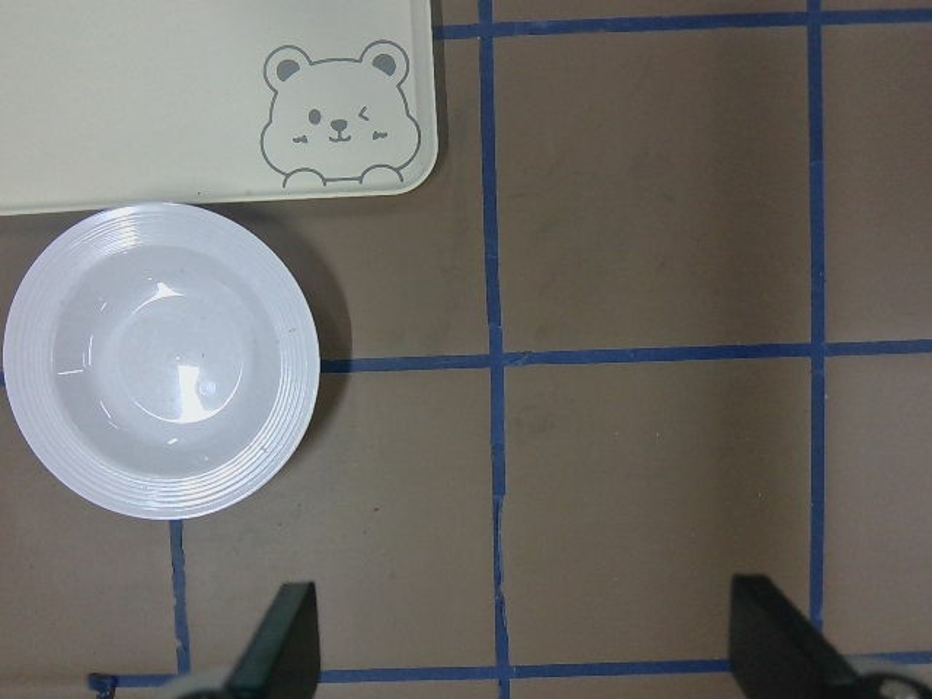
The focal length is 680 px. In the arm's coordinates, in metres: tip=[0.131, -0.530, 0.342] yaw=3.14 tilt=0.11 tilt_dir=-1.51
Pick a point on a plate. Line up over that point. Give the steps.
Plate: pixel (163, 356)
Spot straight below the gripper: (491, 428)
Gap right in the image: about -0.240 m
Gap up in the image: about 0.061 m
Image right, in the arm's axes = (cos(yaw), sin(yaw)) = (cos(3.14), sin(3.14)) = (-1.000, 0.002)
Image up, in the arm's axes = (-sin(yaw), cos(yaw)) = (-0.002, -1.000)
Move = gap right * image right + gap up * image up = -0.240 * (-1.000, 0.002) + 0.061 * (-0.002, -1.000) = (0.240, -0.061) m
Goal = tip + move = (0.131, -0.530) + (0.240, -0.061) = (0.371, -0.591) m
Length of the move = sqrt(0.240^2 + (-0.061)^2) = 0.248 m
Lined up already (within 0.02 m)? 0.248 >= 0.02, so no
